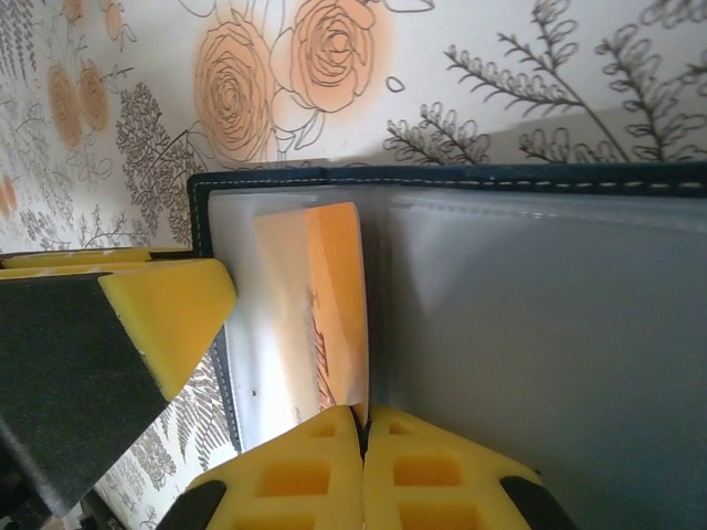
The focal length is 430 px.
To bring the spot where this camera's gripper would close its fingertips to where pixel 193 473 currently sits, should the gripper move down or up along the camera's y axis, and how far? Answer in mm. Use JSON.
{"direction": "down", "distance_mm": 75}

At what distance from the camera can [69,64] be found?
0.200 m

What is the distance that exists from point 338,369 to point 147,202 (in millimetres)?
130

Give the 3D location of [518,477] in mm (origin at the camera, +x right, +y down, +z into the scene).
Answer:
(23, 31, 62)

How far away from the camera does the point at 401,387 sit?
0.103m

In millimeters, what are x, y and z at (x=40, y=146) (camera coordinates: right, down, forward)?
(-192, -72, 259)

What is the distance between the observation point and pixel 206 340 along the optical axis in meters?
0.121

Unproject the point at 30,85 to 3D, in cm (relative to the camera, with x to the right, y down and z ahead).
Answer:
(-18.6, -10.2, 24.4)

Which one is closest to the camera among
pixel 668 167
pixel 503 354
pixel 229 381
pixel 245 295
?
pixel 668 167

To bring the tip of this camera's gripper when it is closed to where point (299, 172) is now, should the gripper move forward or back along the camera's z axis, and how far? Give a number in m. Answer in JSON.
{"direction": "forward", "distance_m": 0.021}

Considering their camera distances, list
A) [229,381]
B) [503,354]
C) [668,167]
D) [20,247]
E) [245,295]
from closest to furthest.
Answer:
1. [668,167]
2. [503,354]
3. [245,295]
4. [229,381]
5. [20,247]

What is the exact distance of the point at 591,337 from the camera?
0.072 m

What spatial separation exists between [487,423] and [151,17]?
0.528 ft

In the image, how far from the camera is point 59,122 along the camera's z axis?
227 mm

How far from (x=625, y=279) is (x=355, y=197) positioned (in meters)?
0.058

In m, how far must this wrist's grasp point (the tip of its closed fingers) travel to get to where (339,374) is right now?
0.012

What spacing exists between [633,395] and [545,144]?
0.145 feet

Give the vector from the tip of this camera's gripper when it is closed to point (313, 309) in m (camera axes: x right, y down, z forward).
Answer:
(-0.012, -0.025, 0.011)

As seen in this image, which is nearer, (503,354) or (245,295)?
(503,354)

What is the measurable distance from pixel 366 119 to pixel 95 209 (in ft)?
0.617

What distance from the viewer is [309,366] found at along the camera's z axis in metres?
0.115

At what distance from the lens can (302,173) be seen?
0.113m

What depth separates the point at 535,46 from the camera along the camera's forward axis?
71mm

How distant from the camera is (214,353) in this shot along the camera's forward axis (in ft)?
0.549

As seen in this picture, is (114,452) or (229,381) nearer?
(114,452)

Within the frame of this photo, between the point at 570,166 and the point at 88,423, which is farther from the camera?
the point at 88,423

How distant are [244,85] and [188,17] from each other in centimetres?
3.3
